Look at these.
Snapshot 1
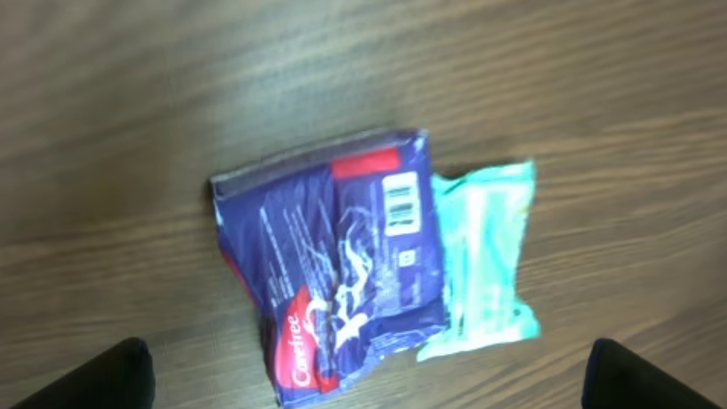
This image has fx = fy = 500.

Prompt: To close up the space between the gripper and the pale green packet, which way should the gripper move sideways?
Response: right

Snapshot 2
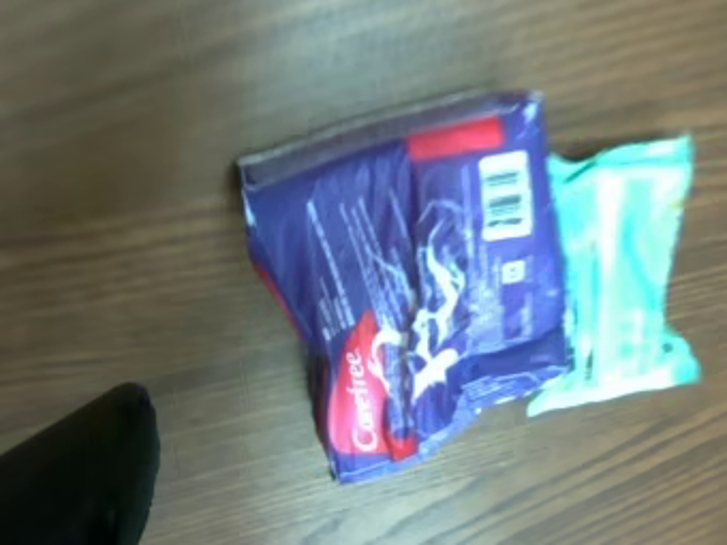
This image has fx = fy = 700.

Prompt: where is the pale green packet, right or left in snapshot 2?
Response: right

